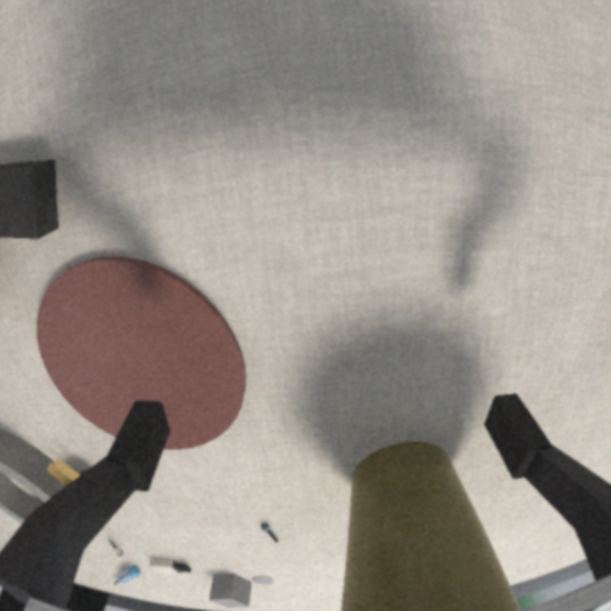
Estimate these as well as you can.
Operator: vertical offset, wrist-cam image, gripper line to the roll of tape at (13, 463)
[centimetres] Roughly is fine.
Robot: 9 cm down
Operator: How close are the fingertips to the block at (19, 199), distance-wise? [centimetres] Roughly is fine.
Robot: approximately 13 cm
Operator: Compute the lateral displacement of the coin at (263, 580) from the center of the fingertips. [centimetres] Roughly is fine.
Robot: 4 cm to the left
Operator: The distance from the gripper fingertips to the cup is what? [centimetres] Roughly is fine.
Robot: approximately 7 cm
